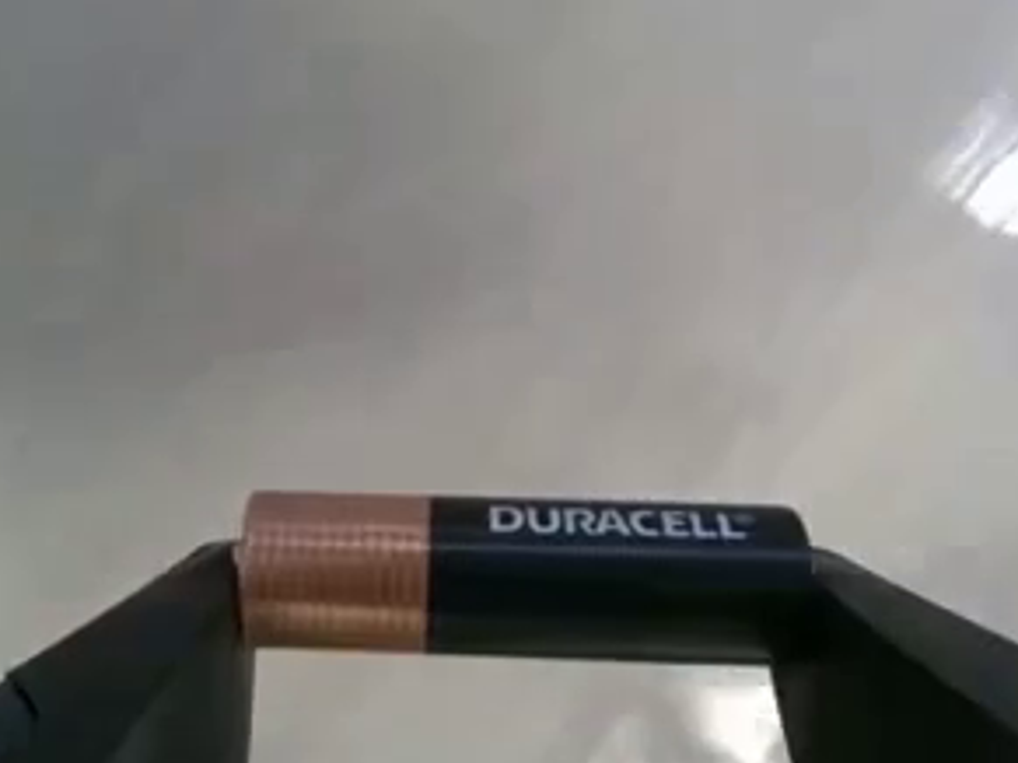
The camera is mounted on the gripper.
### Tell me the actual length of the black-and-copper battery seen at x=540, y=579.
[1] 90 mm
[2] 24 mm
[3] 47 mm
[3]

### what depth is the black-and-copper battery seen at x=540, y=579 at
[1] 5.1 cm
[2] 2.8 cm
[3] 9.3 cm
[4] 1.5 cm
[3]

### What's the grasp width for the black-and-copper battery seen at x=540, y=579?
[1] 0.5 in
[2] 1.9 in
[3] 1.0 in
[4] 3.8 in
[1]

